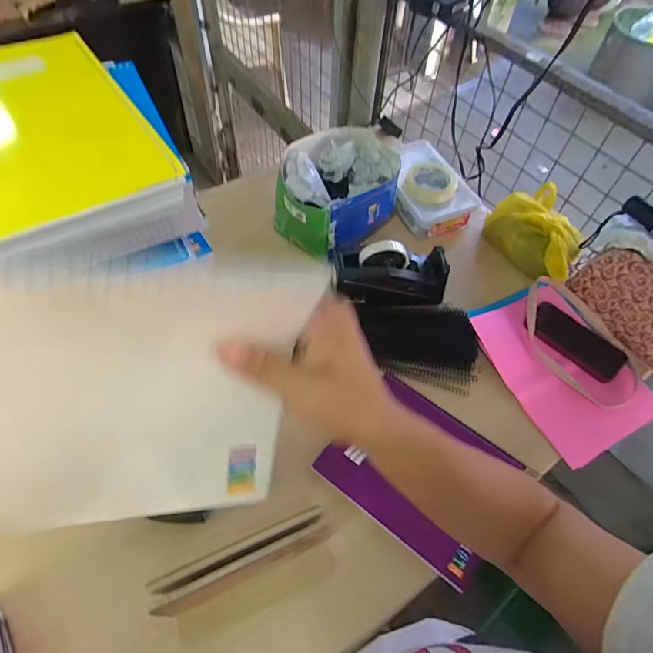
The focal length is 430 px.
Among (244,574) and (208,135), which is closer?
(244,574)

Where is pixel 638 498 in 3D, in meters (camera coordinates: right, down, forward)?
(0.780, 0.430, 1.077)

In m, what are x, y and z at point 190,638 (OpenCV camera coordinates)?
(-0.163, 0.375, 0.517)

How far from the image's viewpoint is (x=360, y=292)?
30.84 inches

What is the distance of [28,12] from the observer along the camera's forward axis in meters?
1.712

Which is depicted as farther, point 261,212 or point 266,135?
point 266,135

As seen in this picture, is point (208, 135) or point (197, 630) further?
point (208, 135)

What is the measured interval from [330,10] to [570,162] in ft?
2.146

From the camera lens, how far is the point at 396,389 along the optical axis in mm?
708

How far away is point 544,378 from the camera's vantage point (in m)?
0.775

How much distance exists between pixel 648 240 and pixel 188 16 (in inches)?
78.22

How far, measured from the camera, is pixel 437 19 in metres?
0.842

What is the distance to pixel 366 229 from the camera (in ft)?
2.815

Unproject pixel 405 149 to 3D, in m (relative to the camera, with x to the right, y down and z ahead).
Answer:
(0.193, -0.431, 1.051)

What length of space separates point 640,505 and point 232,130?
7.335 feet

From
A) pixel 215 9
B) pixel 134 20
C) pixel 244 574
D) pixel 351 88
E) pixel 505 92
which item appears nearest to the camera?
pixel 244 574

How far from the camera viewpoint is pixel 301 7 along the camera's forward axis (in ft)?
3.855

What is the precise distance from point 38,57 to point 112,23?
2.023 metres

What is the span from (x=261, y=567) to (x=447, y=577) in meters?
0.247

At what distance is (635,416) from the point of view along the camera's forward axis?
720 millimetres

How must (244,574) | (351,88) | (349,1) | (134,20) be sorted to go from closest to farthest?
(244,574) → (349,1) → (351,88) → (134,20)

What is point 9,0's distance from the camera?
1.658 m

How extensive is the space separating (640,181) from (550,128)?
0.627ft
